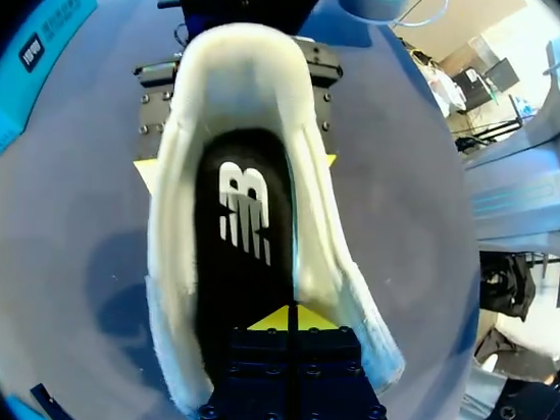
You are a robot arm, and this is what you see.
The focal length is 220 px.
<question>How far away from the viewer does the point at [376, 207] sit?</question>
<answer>0.191 m</answer>
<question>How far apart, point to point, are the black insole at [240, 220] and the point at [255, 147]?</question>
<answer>0.042 m</answer>
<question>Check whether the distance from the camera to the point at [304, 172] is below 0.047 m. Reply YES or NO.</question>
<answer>NO</answer>
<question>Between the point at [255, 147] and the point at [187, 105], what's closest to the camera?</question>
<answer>the point at [187, 105]</answer>
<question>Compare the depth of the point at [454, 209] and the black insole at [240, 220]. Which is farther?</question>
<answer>the point at [454, 209]</answer>
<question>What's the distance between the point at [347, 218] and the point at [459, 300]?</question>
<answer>0.229 m</answer>
